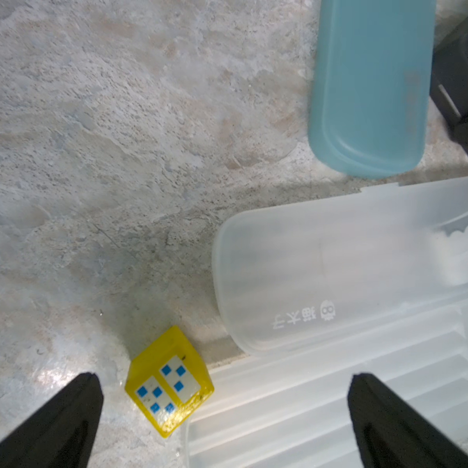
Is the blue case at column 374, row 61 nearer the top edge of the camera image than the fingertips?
Yep.
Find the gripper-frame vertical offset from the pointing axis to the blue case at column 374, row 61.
Up 0.105 m.
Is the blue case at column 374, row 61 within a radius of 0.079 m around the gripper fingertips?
Nope.
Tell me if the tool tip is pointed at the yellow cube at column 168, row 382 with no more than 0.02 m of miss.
Nope.
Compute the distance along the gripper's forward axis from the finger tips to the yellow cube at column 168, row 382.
~0.013 m.
